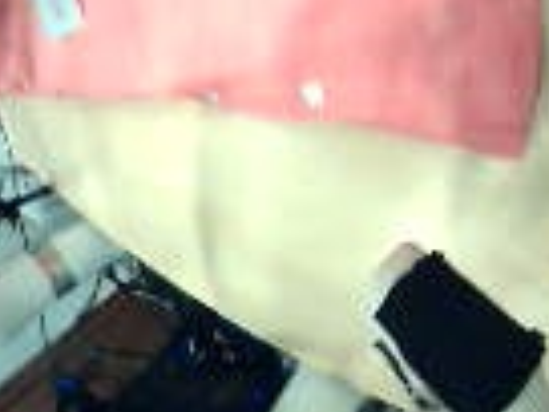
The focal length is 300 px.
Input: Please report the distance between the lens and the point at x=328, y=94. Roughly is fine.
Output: It's 18 cm away.
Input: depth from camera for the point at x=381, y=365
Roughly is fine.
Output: Roughly 29 cm.
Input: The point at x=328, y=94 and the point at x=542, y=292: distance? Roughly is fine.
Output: It's about 21 cm.
